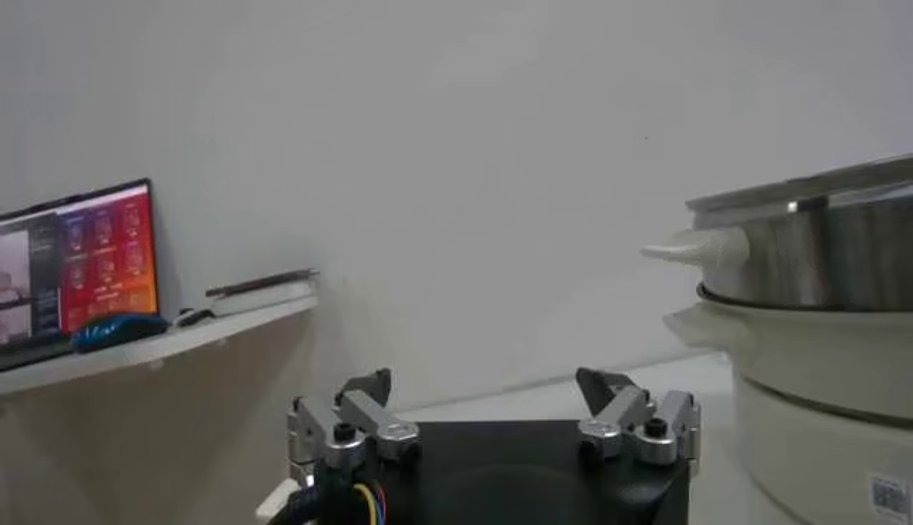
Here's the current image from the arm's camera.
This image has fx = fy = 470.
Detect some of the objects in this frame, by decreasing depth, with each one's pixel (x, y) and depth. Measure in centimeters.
- laptop: [69, 263]; 76.1 cm
- blue computer mouse: [109, 330]; 48.5 cm
- white electric steamer pot: [806, 287]; 24.2 cm

